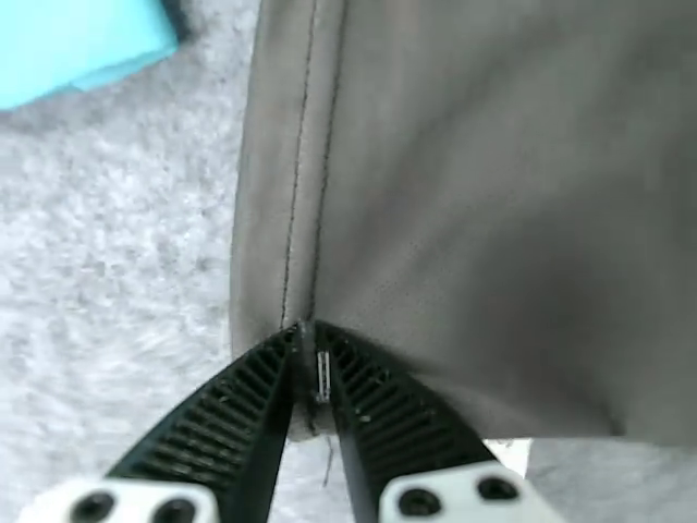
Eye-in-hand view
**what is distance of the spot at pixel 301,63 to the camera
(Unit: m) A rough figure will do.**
0.11 m

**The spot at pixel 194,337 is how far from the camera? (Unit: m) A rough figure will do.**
0.14 m

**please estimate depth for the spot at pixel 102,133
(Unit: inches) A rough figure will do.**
5 in

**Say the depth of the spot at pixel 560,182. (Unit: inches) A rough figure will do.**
5 in

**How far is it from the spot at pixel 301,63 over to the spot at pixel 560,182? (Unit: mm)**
67 mm

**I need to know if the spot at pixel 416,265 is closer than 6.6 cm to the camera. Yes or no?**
no

